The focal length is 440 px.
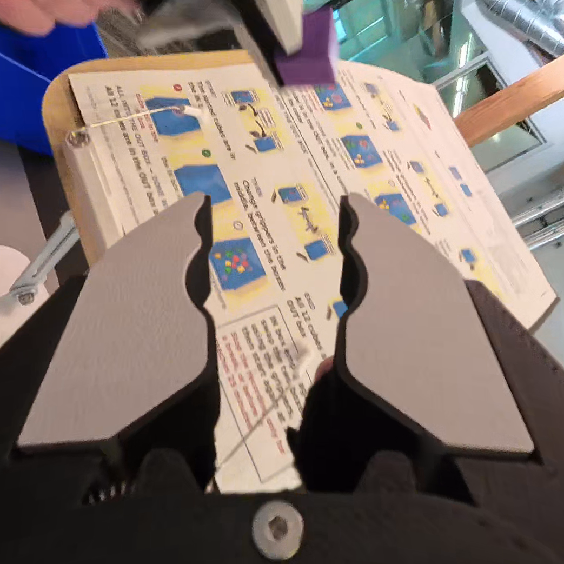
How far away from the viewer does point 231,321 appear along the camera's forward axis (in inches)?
10.28

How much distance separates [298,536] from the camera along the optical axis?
5.4 centimetres

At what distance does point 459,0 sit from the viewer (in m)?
3.56

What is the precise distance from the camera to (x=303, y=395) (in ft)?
0.87

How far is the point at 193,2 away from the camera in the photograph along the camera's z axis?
173mm

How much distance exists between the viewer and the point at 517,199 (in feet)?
13.45

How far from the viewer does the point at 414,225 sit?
345 mm
